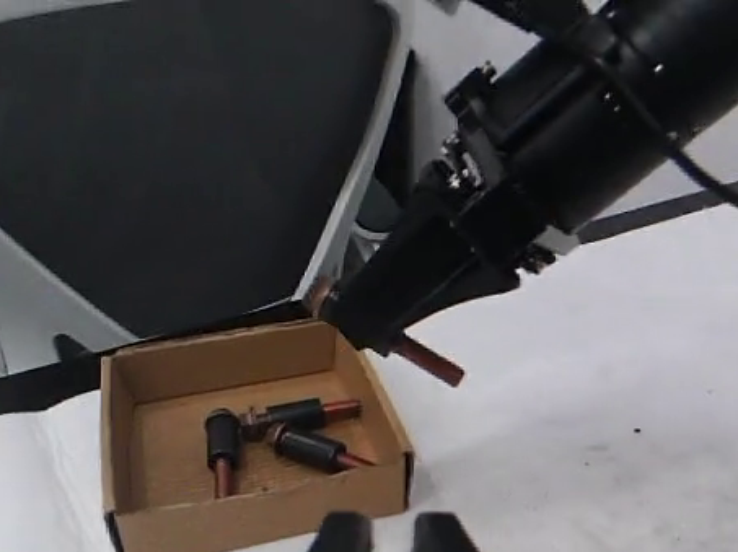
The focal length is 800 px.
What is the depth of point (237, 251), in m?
0.82
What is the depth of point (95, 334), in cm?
75.9
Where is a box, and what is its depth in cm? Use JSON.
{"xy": [160, 386], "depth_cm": 52.4}
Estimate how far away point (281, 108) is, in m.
0.76
